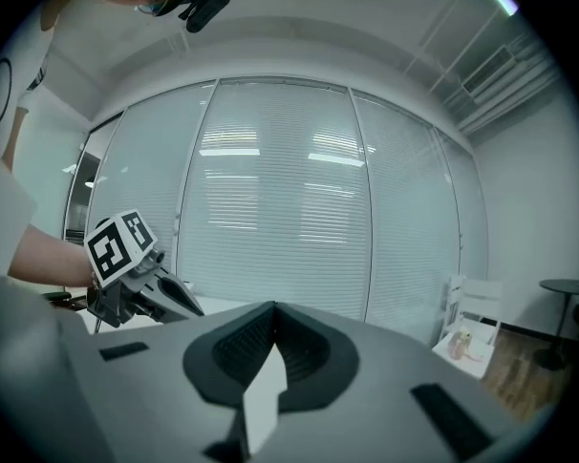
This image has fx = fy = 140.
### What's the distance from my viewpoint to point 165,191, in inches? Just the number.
27.0

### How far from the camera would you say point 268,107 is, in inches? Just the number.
31.9

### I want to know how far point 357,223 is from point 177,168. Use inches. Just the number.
44.4

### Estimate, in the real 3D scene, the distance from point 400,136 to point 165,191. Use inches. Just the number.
70.2

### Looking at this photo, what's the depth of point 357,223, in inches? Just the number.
30.6

